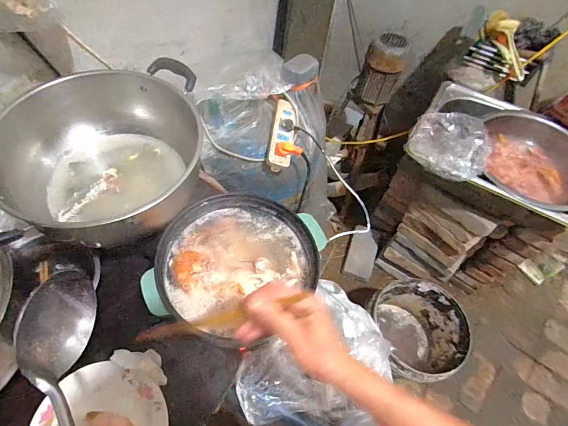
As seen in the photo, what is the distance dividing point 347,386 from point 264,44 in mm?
1122

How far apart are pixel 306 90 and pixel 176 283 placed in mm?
633

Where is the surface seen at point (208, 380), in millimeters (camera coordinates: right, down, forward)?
(-129, 284, 554)

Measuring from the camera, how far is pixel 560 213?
2.954 ft

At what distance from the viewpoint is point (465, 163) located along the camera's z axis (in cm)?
91.3

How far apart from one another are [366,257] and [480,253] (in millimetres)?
415

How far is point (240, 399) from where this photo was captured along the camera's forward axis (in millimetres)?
536

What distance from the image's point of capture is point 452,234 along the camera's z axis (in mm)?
1146

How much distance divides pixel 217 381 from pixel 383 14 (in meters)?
1.52

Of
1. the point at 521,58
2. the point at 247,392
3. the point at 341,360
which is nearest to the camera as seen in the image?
the point at 341,360

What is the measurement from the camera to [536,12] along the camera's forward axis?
1.21 meters

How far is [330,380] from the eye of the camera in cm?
31.9

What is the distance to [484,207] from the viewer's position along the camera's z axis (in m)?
1.03

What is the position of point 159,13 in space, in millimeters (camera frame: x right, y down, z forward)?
(-294, -464, 803)

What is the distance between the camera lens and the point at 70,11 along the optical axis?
2.119 feet

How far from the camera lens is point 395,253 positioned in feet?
4.58

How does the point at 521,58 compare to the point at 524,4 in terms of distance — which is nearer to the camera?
the point at 521,58

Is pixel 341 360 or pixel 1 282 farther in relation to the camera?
pixel 1 282

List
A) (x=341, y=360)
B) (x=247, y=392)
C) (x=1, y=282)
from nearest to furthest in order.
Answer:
(x=341, y=360) → (x=1, y=282) → (x=247, y=392)

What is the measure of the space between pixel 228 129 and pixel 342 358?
0.66 meters

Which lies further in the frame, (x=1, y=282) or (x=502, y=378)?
(x=502, y=378)

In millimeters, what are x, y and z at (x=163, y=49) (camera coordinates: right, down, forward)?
(-301, -405, 853)

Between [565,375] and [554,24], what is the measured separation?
1.27 metres
